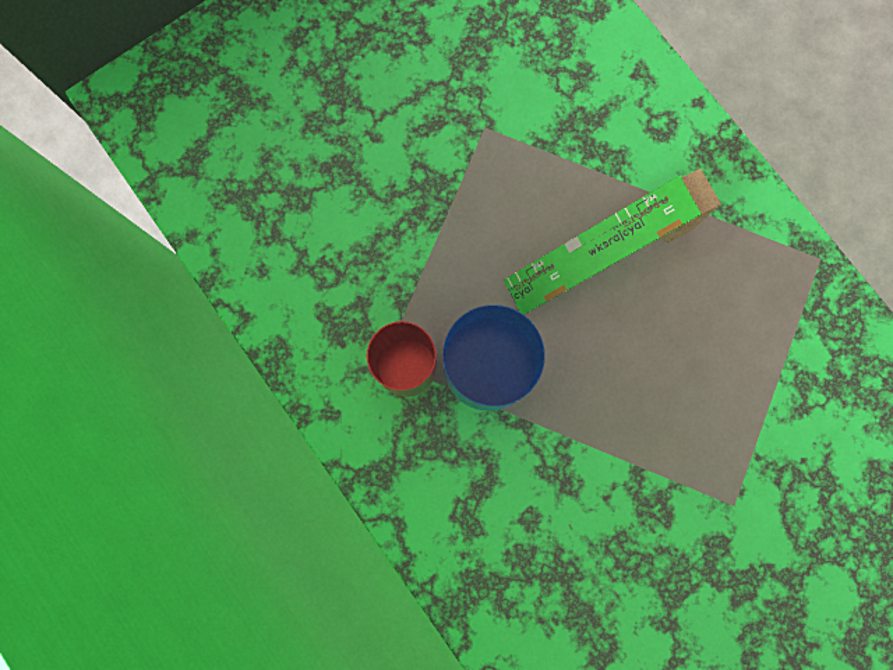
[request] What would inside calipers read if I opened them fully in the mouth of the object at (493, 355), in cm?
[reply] 10.9
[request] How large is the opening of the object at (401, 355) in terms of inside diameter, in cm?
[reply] 7.0
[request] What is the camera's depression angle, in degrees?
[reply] 81
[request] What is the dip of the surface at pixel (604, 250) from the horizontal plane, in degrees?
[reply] 27
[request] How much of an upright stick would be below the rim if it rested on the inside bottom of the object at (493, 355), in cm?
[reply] 8.4
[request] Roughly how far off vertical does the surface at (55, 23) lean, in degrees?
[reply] 0
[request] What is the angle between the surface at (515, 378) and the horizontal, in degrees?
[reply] 0
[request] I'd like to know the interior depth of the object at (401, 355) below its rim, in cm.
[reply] 10.9
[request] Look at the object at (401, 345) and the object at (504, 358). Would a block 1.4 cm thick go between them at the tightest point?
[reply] nope
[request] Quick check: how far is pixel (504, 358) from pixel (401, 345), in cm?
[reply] 12.4
